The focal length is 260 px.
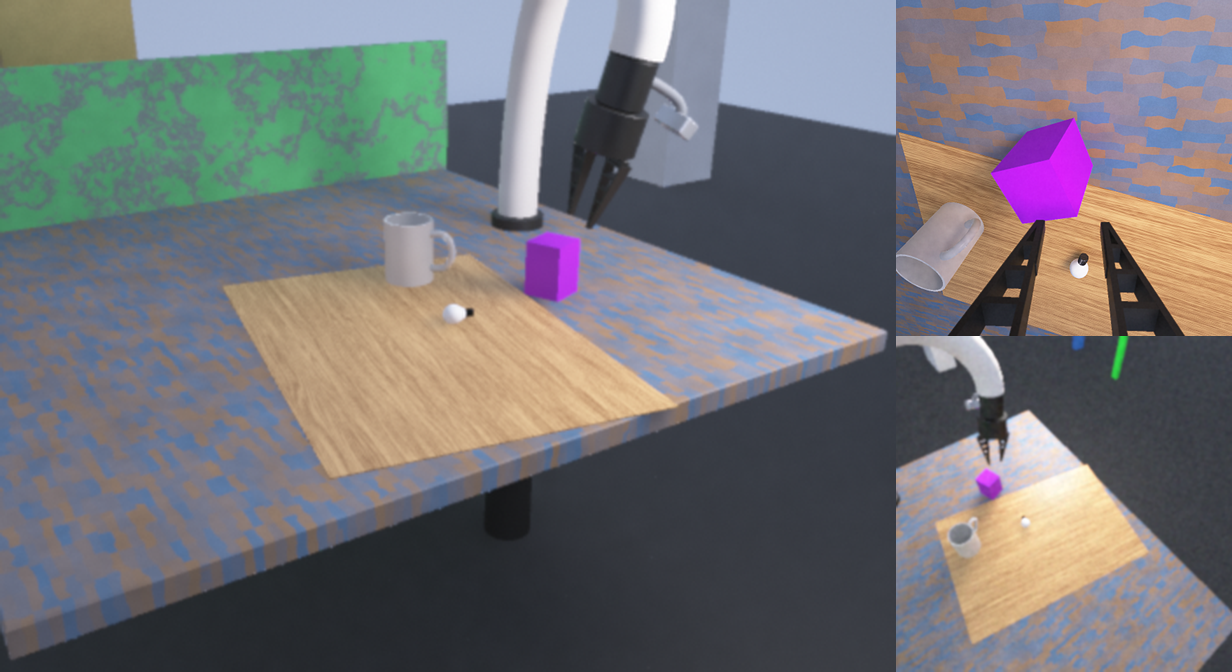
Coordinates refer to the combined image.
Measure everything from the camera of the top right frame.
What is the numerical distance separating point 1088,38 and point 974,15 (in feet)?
0.320

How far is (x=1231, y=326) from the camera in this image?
1.144ft

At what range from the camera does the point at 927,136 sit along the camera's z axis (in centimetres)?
30.2

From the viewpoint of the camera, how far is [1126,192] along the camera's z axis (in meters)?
0.273

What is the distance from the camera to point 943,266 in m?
0.295

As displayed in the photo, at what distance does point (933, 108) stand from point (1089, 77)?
0.570ft

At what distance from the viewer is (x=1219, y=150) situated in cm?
22.1

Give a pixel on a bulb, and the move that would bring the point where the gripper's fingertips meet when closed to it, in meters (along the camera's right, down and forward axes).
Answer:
(1079, 266), offset (0.015, 0.091, 0.171)

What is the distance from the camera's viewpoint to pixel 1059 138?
0.681 feet

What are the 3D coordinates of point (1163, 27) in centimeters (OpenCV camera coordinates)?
(7.2, -10.2, 18.3)

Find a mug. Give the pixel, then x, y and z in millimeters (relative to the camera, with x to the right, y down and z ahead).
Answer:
(937,246), at (-146, 91, 299)

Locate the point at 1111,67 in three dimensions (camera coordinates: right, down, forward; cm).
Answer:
(3.9, -8.3, 20.7)

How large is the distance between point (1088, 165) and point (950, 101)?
6.19 inches

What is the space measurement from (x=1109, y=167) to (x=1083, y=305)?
0.275 m

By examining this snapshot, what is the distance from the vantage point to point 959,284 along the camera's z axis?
19.23 inches

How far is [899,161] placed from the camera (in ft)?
1.118

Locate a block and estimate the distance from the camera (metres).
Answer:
(1046, 172), 0.186 metres
